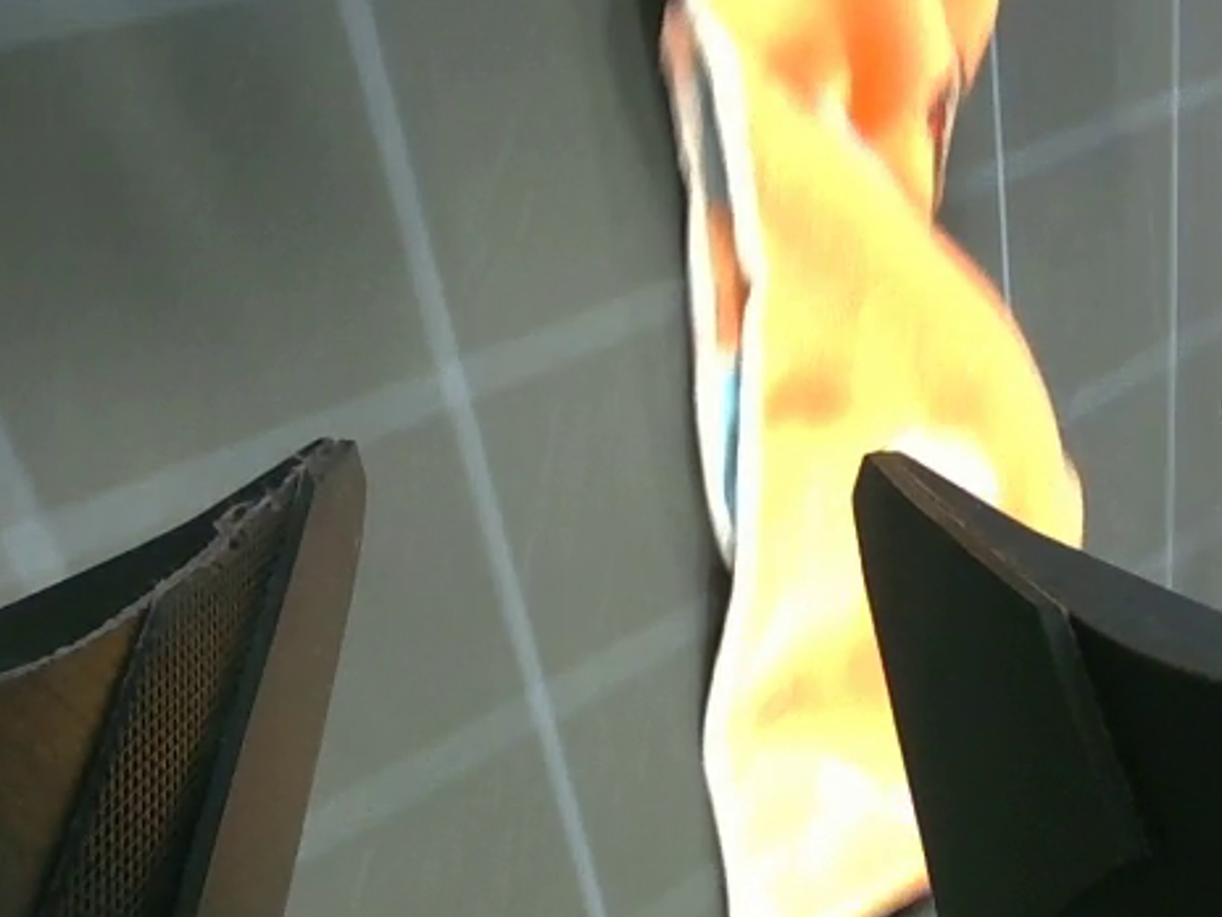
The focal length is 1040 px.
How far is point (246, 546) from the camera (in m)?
0.11
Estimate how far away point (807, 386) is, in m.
0.31
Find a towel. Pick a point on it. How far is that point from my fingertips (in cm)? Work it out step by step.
Where the fingertips would meet: pixel (608, 473), depth: about 14.9 cm
Towel: pixel (830, 11), depth: about 28.5 cm
Ahead = object depth - fingertip depth = 28.5 - 14.9 = 13.6 cm
Right of the fingertips: about 5.8 cm
Down from the fingertips: about -11.0 cm
Distance = sqrt(ahead^2 + right^2 + down^2) = sqrt(13.6^2 + 5.8^2 + (-11.0)^2) = 18.4 cm
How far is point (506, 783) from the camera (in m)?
0.31
